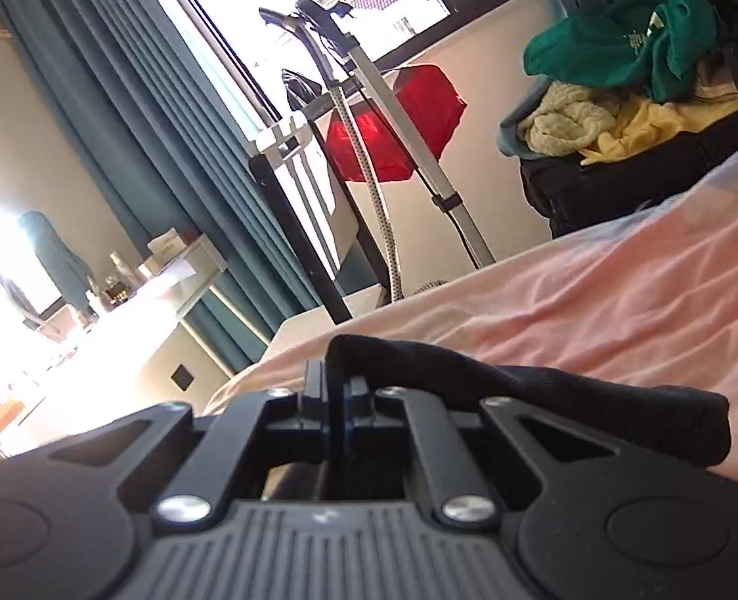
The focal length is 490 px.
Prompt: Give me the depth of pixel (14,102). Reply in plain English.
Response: Looking through the camera, pixel (14,102) is about 160.4 cm away.

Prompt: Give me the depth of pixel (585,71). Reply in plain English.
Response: Looking through the camera, pixel (585,71) is about 112.0 cm away.

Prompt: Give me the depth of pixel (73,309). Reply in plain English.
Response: Looking through the camera, pixel (73,309) is about 159.1 cm away.

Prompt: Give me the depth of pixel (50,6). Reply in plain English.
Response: Looking through the camera, pixel (50,6) is about 150.5 cm away.

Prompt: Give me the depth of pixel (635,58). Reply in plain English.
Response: Looking through the camera, pixel (635,58) is about 103.2 cm away.

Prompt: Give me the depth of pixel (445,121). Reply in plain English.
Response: Looking through the camera, pixel (445,121) is about 121.5 cm away.

